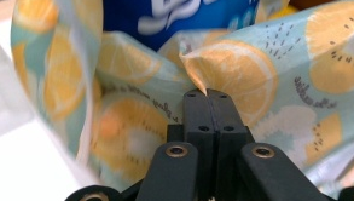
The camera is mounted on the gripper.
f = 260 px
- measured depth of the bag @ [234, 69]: 11.6 centimeters.
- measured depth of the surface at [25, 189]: 20.1 centimeters.
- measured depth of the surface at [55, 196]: 19.8 centimeters.
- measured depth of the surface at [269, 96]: 13.1 centimeters.
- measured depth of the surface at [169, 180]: 6.2 centimeters.
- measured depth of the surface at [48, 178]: 20.7 centimeters.
